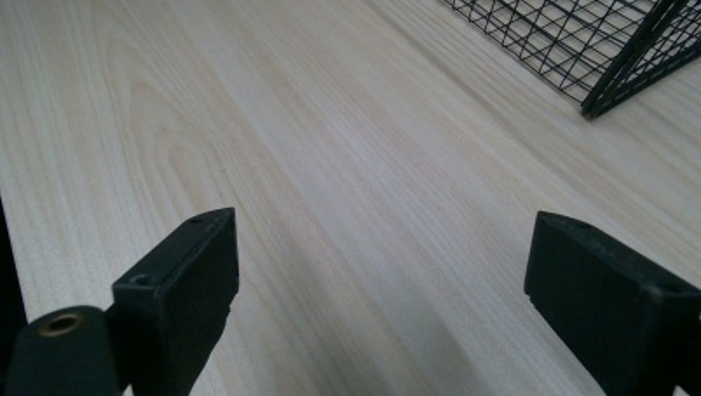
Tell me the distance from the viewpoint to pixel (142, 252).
14.7cm
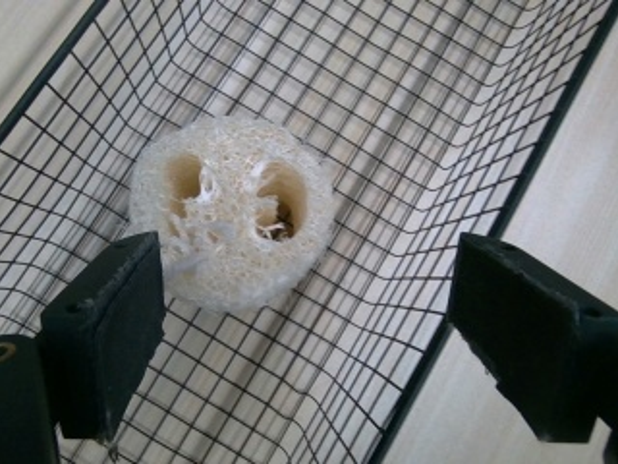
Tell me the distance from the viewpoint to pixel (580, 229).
23.2cm
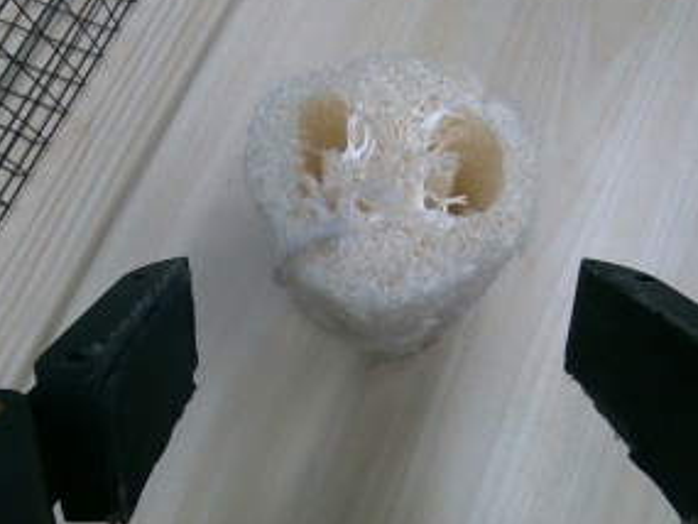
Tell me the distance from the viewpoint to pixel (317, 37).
20.2cm
